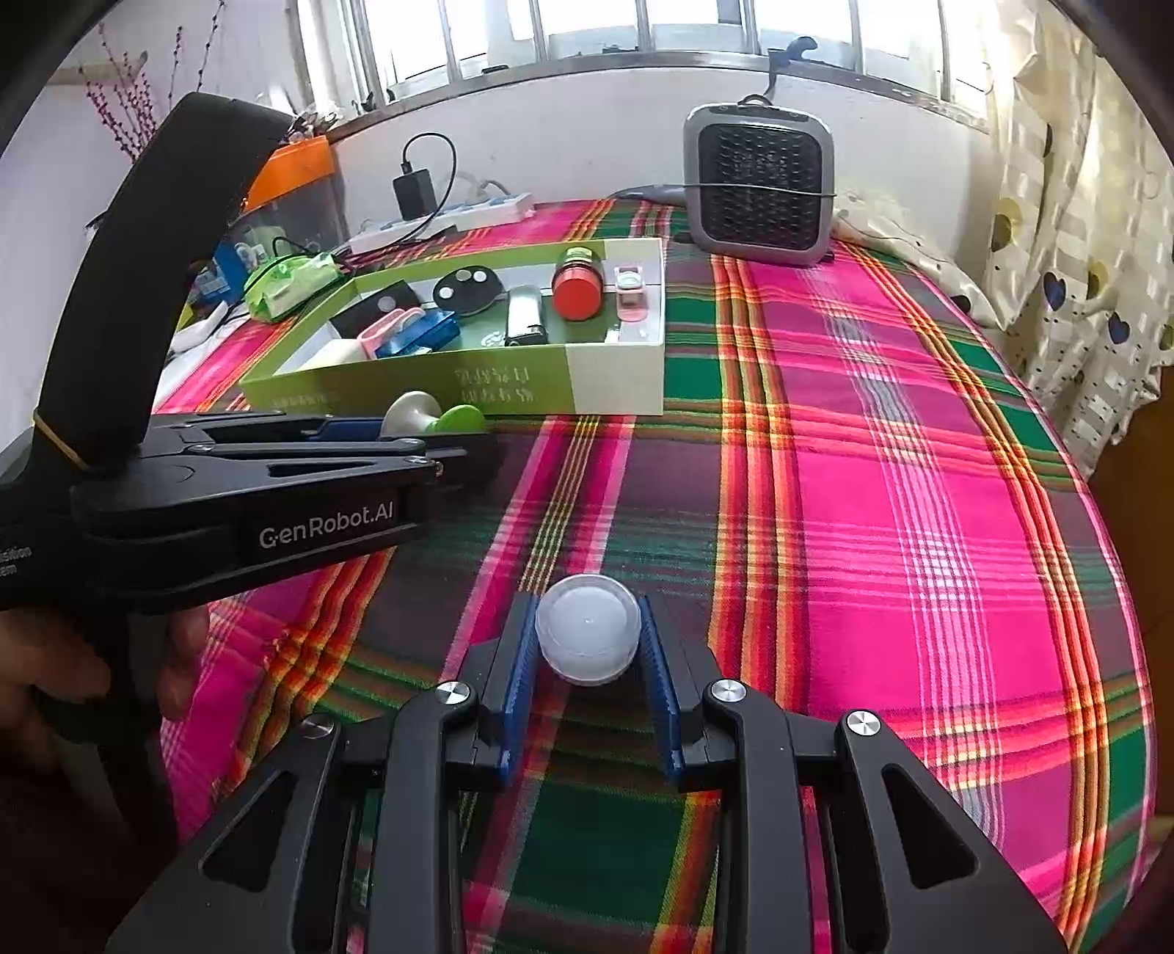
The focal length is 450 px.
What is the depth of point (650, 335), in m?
0.230
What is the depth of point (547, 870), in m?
0.081
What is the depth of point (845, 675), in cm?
10.5
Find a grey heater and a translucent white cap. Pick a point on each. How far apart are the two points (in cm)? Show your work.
Grey heater: pixel (764, 150), depth ~ 23.5 cm
Translucent white cap: pixel (588, 617), depth ~ 11.2 cm
Difference across the image ~ 30.4 cm
Depth difference = 23.5 - 11.2 = 12.3 cm
Straight-line distance = sqrt(difference across the image**2 + depth difference**2) = sqrt(30.4**2 + 12.3**2) = 32.8 cm
